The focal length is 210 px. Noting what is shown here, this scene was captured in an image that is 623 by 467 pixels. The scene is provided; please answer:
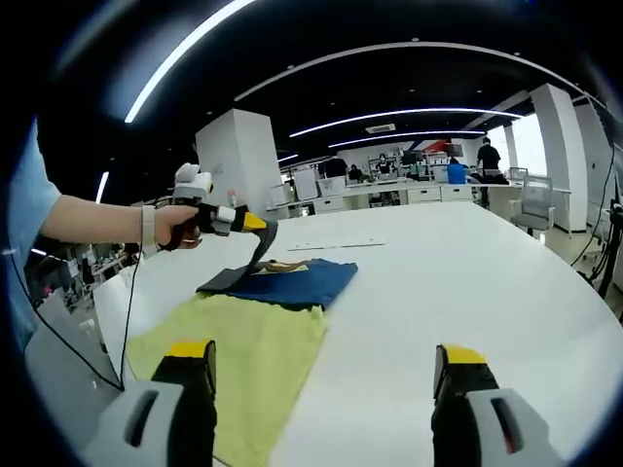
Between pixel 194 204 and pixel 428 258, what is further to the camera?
pixel 428 258

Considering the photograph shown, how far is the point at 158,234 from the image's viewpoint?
0.251 metres

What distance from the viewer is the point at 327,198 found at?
2.436 metres

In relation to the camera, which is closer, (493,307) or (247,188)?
(493,307)

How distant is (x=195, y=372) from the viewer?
65mm

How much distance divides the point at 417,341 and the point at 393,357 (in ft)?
0.116

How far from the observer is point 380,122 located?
4.774m

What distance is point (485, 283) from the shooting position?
246mm

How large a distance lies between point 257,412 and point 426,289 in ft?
0.906

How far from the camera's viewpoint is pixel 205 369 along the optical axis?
0.071m

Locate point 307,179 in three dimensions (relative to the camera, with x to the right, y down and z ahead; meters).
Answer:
(-0.199, -0.893, 2.485)

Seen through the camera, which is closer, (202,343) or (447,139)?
(202,343)

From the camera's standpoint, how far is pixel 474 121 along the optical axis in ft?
13.939

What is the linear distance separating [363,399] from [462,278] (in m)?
0.252

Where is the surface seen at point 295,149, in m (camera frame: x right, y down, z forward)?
(-0.797, -2.926, 5.413)

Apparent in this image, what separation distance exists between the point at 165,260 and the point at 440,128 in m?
7.224

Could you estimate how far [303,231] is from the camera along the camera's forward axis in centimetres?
84.3

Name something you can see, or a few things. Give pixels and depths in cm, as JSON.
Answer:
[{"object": "power strip", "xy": [336, 243], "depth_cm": 59.4}, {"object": "yellow-green template", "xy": [243, 361], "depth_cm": 20.7}, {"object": "dark navy garment", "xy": [292, 282], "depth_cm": 38.5}]
